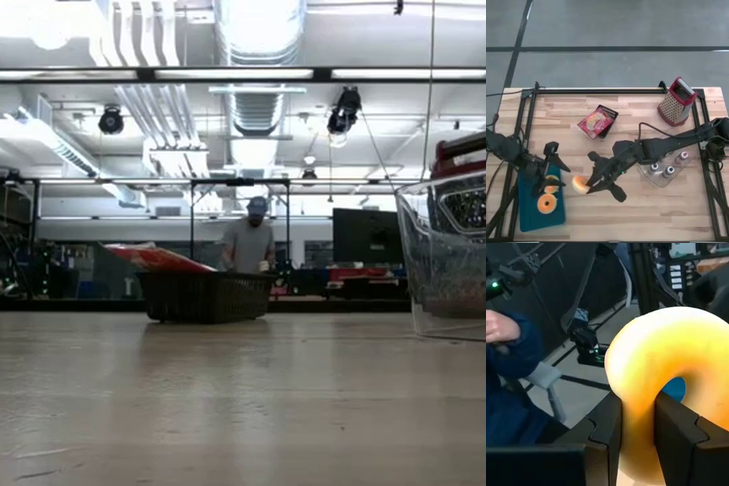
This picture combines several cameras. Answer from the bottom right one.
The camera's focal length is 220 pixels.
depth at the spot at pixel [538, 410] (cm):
84.8
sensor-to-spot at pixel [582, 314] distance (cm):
60.8
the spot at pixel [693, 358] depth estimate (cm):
9.0
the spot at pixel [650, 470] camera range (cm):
9.1
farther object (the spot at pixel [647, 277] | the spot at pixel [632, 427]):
spot at pixel [647, 277]
